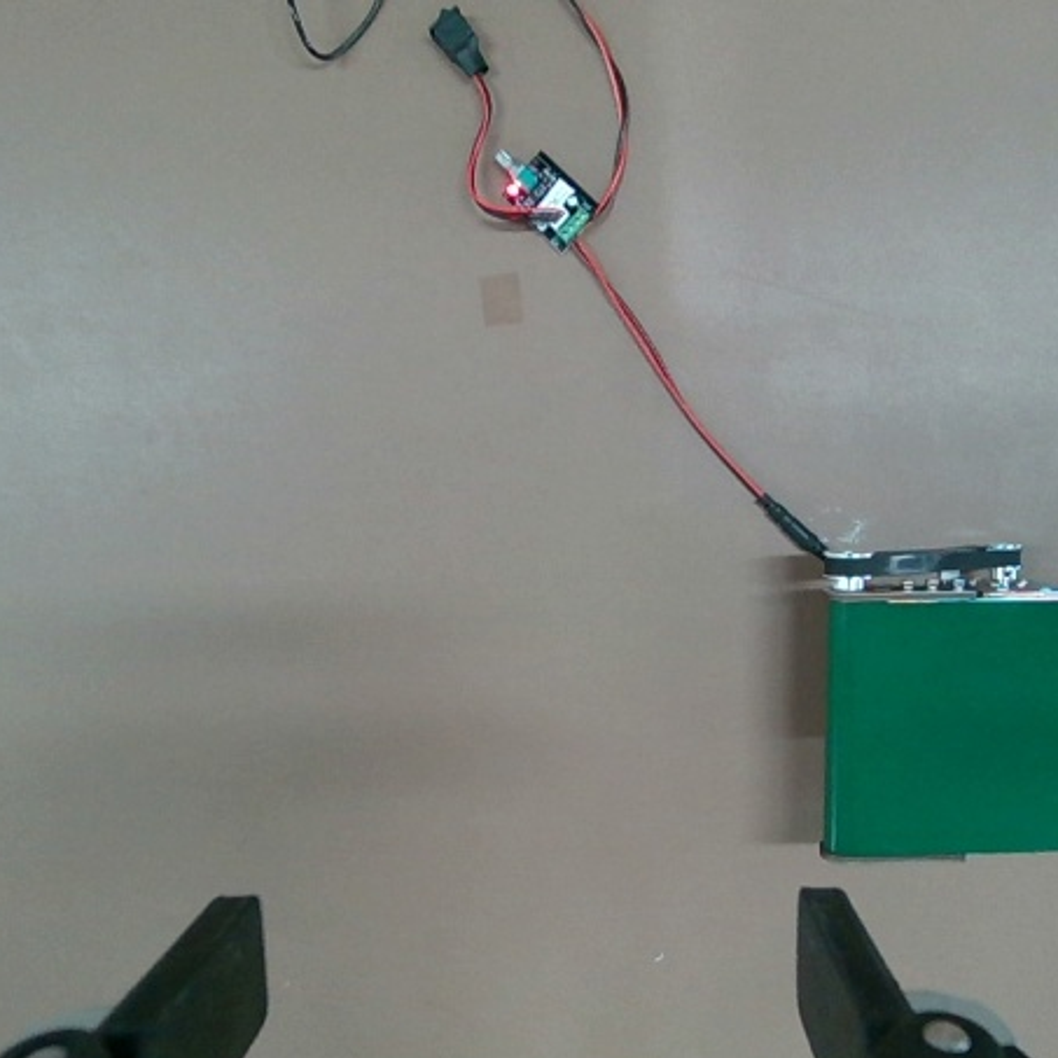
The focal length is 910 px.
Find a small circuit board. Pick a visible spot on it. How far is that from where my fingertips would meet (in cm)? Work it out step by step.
Where the fingertips would meet: pixel (536, 913), depth ≈ 16.4 cm
Small circuit board: pixel (536, 185), depth ≈ 53.0 cm
Forward = object depth - fingertip depth = 53.0 - 16.4 = 36.6 cm
Right of the fingertips ≈ -2.3 cm
Down from the fingertips ≈ -28.9 cm
Distance = √(forward² + right² + down²) = √(36.6² + (-2.3)² + (-28.9)²) = 46.7 cm
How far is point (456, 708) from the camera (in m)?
0.581
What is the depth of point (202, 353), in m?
0.552
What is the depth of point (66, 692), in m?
0.581
